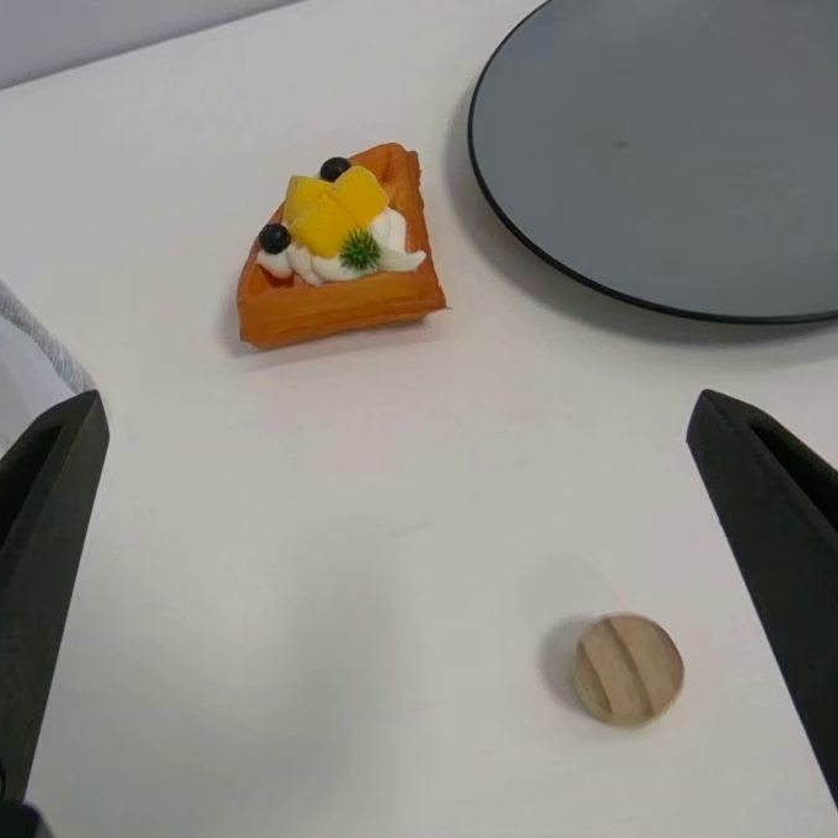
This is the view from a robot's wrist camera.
need width of the small wooden disc @ column 628, row 677
Answer in cm. Tell me briefly.
Looks like 3.2 cm.
How far does the camera sit from the small wooden disc @ column 628, row 677? Answer in cm. Answer in a sentence.
It's 24.0 cm away.
